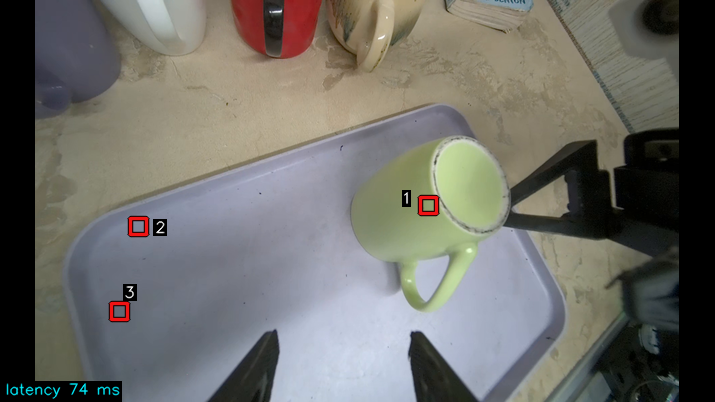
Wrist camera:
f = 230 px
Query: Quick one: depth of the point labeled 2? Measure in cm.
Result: roughly 16.6 cm
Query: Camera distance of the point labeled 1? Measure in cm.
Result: roughly 12.8 cm
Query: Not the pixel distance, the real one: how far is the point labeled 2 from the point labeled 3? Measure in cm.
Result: roughly 5.4 cm
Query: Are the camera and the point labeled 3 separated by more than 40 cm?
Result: no
